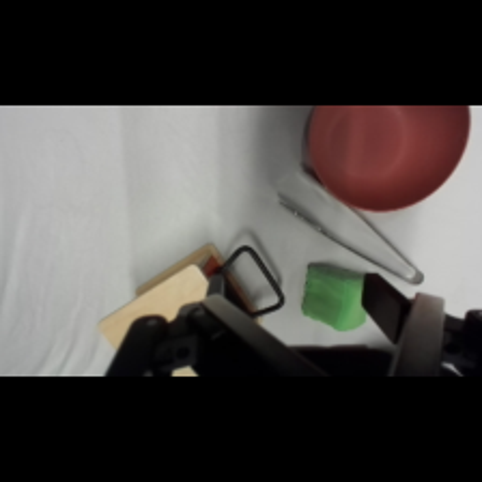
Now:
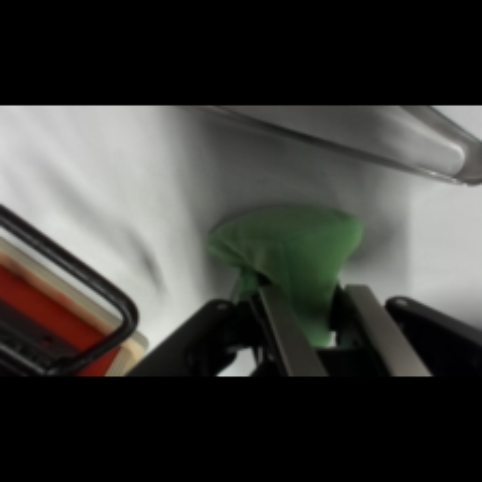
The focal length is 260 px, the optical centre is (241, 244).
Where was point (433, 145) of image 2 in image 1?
[395, 263]
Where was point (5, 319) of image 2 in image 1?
[231, 288]
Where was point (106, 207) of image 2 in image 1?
[269, 255]
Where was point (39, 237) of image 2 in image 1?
[263, 264]
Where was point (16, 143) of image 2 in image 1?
[247, 225]
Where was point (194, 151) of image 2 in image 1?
[310, 244]
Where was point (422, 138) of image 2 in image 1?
[392, 260]
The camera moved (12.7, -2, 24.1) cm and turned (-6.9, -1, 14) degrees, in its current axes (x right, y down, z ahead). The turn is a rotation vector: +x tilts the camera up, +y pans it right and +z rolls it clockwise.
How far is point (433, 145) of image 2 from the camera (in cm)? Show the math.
Match in image 1: (395, 263)
Lens distortion: small
Corrected for the turn = (395, 263) rotated by (6.9, 1, -14) degrees = (398, 193)
Disparity in y = 193 - 145 = 48 px
Pixels from centre = 193 - 244 = -51 px
Depth = (focal length * move down - pixels from centre * move ahead) / disparity = (260 * (-2) - (-51) * 24.1) / 48 = (-520 - (-1229.1)) / 48 = 709.1 / 48 = 14.8 cm
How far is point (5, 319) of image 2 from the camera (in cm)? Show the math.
Match in image 1: (231, 288)
Lens distortion: small
Corrected for the turn = (231, 288) rotated by (6.9, 1, -14) degrees = (243, 257)
Disparity in x = 243 - 5 = 238 px
Pixels from centre = 243 - 241 = 2 px
Depth = (focal length * move right - pixels from centre * move ahead) / disparity = (260 * 12.7 - 2 * 24.1) / 238 = (3302 - 48.2) / 238 = 3253.8 / 238 = 13.7 cm
